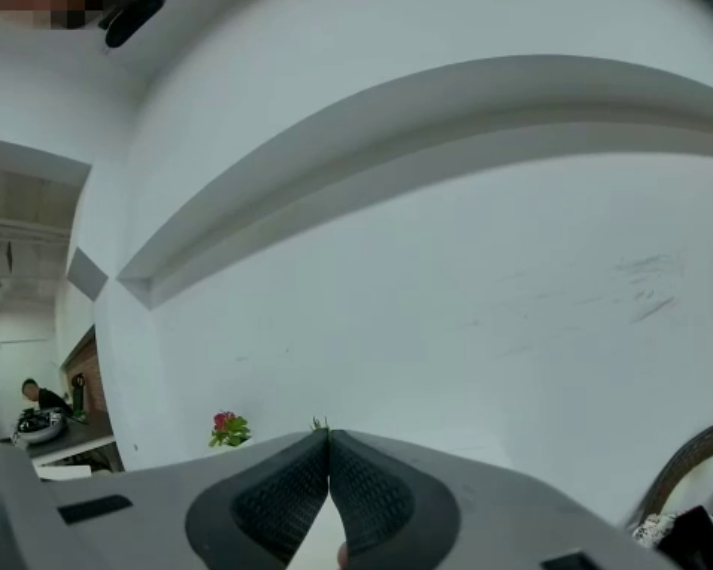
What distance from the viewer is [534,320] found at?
407 millimetres

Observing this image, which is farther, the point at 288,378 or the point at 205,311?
the point at 205,311

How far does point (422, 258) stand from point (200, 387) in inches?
33.13

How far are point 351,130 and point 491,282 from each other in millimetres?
458

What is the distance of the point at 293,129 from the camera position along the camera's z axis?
0.443 meters

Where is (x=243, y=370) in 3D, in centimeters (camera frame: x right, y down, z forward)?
(-33.8, 25.5, 59.3)

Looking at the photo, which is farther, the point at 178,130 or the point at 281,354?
the point at 178,130

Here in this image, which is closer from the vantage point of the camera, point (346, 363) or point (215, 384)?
point (346, 363)

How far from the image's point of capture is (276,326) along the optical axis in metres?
0.575

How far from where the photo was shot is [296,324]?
0.559m

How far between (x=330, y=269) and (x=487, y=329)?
37.5 centimetres

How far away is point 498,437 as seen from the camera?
38.7 centimetres

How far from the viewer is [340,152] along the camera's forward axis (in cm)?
56.0

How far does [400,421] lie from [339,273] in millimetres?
374

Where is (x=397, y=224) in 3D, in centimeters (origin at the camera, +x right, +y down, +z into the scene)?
(9.5, -13.9, 51.8)

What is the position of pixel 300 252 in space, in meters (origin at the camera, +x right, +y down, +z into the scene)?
(-0.146, -0.087, 0.583)

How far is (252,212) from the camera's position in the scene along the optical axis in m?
0.655

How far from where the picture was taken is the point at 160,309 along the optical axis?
0.782 meters

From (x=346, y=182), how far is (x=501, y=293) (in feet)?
1.462

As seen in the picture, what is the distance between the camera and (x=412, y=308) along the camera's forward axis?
484 millimetres

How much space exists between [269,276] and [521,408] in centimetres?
69.4
